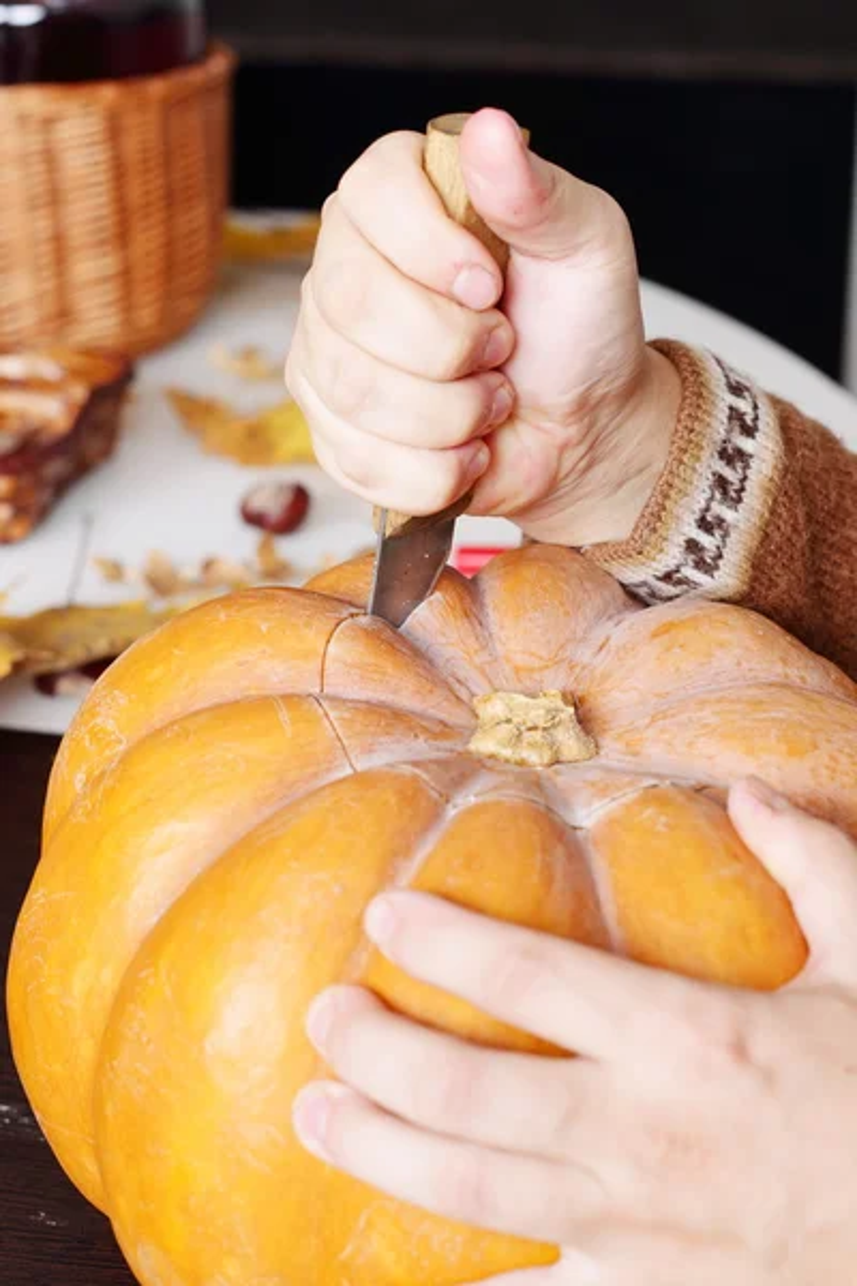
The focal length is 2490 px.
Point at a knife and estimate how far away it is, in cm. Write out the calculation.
Position in the image: (433, 532)
Endpoints: (403, 622), (463, 112)
Span in the image = sqrt((463 - 403)^2 + (622 - 112)^2) = 514 px
Physical span ≈ 12.5 cm
Distance = focal length * physical span / span in the image = 2490 * 12.5 / 514 = 60.6 cm
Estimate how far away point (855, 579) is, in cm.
74.4
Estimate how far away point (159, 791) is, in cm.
54.7
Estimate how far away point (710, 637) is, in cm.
59.1
